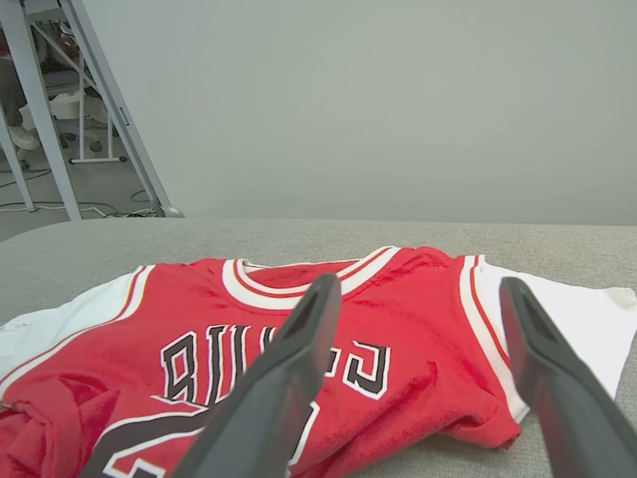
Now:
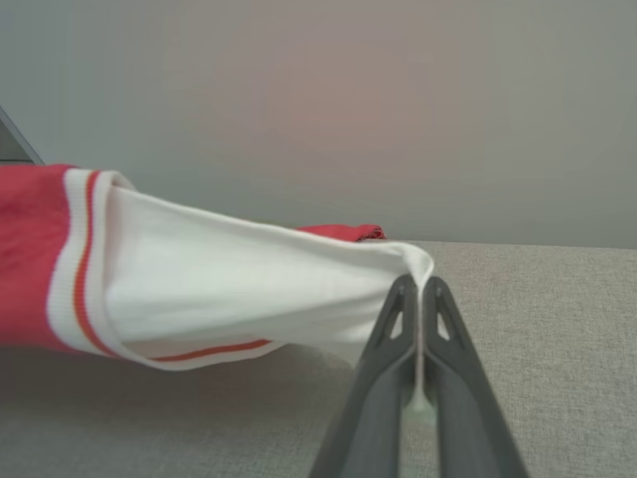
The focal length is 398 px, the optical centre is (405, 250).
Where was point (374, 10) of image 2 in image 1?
[476, 68]
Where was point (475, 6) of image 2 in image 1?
[550, 63]
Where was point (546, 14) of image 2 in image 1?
[600, 68]
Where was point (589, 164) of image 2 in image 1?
[633, 177]
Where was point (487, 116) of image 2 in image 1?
[555, 142]
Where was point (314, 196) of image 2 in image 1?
[408, 209]
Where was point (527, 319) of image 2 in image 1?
[613, 249]
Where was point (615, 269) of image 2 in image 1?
out of view
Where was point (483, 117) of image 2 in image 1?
[551, 142]
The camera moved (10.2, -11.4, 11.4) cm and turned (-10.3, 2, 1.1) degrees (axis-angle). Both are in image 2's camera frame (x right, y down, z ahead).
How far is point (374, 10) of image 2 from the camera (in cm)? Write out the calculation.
Same point in image 1: (476, 68)
Lens distortion: small
Without the rotation = (476, 68) rotated by (10.3, -2, -1.1) degrees = (464, -27)
Shift in x = 464 - 374 = 90 px
Pixels from centre = 464 - 405 = 59 px
Depth = (focal length × move right - pixels from centre × move ahead) / shift = (398 × 10.2 - 59 × 11.4) / 90 = (4059.6 - 672.6) / 90 = 3387 / 90 = 37.6 cm
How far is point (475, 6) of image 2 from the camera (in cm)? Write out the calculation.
Same point in image 1: (550, 63)
Lens distortion: small
Without the rotation = (550, 63) rotated by (10.3, -2, -1.1) degrees = (545, -33)
Shift in x = 545 - 475 = 70 px
Pixels from centre = 545 - 405 = 140 px
Depth = (focal length × move right - pixels from centre × move ahead) / shift = (398 × 10.2 - 140 × 11.4) / 70 = (4059.6 - 1596) / 70 = 2463.6 / 70 = 35.2 cm
